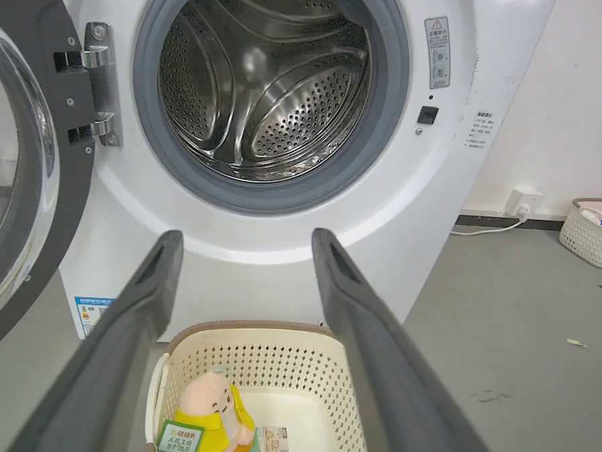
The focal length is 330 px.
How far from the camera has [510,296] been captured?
0.953 m

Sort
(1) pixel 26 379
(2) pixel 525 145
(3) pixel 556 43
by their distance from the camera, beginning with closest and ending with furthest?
(1) pixel 26 379 → (3) pixel 556 43 → (2) pixel 525 145

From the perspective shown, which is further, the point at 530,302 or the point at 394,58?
the point at 530,302

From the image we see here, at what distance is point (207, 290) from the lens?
52.4 centimetres

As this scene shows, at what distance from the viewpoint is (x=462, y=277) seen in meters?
0.981

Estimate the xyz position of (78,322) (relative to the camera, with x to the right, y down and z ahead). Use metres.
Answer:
(-0.389, 0.172, 0.523)

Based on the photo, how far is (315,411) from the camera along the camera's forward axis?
0.567 meters

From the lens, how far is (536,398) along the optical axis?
69.1cm

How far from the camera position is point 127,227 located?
0.437m

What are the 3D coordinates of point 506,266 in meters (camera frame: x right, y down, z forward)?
(0.615, 0.123, 1.067)

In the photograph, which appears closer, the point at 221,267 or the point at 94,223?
the point at 94,223

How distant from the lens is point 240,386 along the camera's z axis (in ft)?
1.829

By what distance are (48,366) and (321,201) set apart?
1.840ft

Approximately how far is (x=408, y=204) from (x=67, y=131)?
1.457 ft

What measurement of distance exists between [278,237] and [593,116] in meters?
1.160

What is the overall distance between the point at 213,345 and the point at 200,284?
0.319ft

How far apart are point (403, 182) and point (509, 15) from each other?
0.223m

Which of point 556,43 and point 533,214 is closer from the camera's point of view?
point 556,43

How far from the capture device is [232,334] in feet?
1.677

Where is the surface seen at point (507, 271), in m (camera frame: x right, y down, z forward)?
(0.607, 0.135, 1.049)

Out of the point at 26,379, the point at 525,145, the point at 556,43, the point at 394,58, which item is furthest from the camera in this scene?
the point at 525,145

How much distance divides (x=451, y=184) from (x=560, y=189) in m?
1.008

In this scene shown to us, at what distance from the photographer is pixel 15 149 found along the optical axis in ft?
0.809
